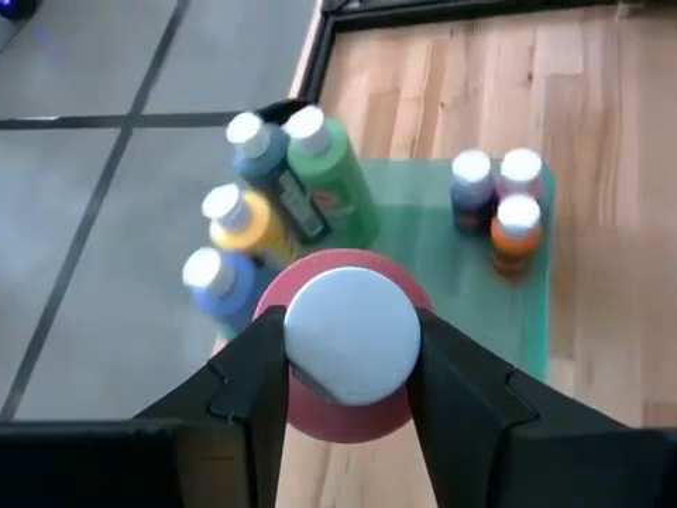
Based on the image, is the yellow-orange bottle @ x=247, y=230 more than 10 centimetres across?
No.
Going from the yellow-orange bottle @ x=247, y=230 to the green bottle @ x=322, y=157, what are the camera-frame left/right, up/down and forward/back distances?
Right by 5.6 centimetres / up by 5.5 centimetres / back by 0.2 centimetres.
